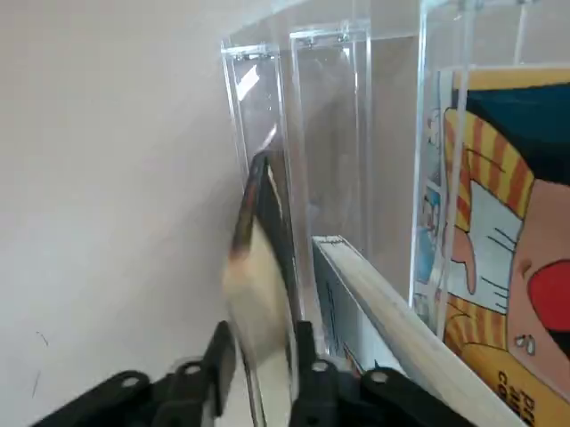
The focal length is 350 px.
1. What depth would a depth sensor at the camera report for the pale-edged volume at (391, 312) in m? Tell me briefly.
About 0.167 metres.
2. Which is farther out, the spot at pixel (174, 327) or the spot at pixel (215, 43)? Answer in a sentence.
The farther one is the spot at pixel (174, 327).
3. How far is the spot at pixel (516, 336) to the pale-edged volume at (391, 312) in m? Tell me briefly.
Best guess: 0.060 metres.
4. Find the depth of the spot at pixel (392, 93). In m, please. Tell me briefly.
About 0.298 metres from the camera.
5. What's the distance between the spot at pixel (392, 93) and the spot at pixel (388, 121) in m? Tell me briefly.
Somewhere around 0.023 metres.
6. Distance of the spot at pixel (249, 326) from the lens in m? Answer in a sentence.
It's about 0.119 metres away.
7. Please estimate how far the spot at pixel (215, 43) lies from the spot at pixel (529, 263). In m, please. Tell me briefly.
Close to 0.275 metres.
